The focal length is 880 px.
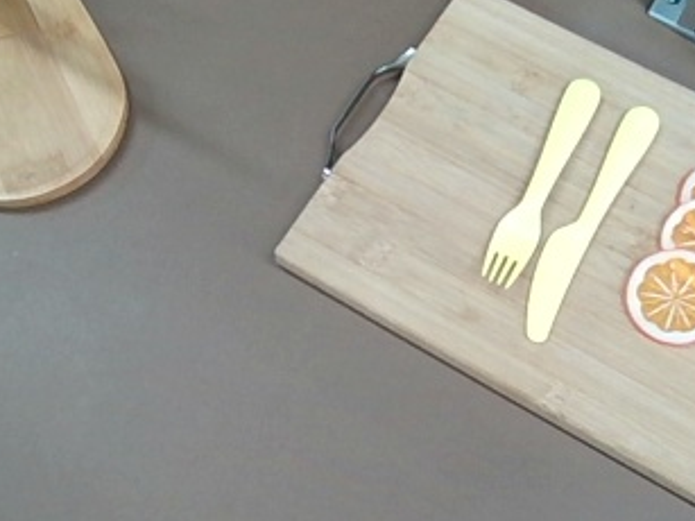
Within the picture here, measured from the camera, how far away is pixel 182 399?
512 mm

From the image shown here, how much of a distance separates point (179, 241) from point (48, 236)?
8.3cm

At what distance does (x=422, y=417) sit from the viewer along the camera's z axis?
0.504 metres

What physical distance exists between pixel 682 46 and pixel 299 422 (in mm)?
363

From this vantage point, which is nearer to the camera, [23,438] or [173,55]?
[23,438]

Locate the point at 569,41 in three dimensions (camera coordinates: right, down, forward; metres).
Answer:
(0.147, -0.144, 0.588)

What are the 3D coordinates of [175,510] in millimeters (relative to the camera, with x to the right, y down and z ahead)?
(-96, 141, 486)

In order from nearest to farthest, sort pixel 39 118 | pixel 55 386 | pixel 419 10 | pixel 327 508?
pixel 327 508, pixel 55 386, pixel 39 118, pixel 419 10

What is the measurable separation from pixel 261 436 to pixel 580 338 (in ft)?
0.634

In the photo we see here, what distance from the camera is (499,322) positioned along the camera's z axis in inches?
20.11

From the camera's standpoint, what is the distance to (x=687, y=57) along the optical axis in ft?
1.958

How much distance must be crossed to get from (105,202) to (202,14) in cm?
15.5

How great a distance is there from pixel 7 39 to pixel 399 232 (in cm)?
29.9

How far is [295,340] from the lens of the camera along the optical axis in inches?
20.66

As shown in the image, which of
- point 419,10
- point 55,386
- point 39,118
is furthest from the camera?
point 419,10

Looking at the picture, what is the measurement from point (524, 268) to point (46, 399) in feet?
0.958

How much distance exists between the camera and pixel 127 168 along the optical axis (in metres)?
0.575

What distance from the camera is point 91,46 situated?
601 millimetres

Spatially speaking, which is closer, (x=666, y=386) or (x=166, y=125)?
(x=666, y=386)

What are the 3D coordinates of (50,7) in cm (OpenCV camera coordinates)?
(-20.2, -17.1, 61.4)

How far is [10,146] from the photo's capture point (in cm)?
57.2

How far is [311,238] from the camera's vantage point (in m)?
0.534

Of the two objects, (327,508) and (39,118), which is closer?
(327,508)
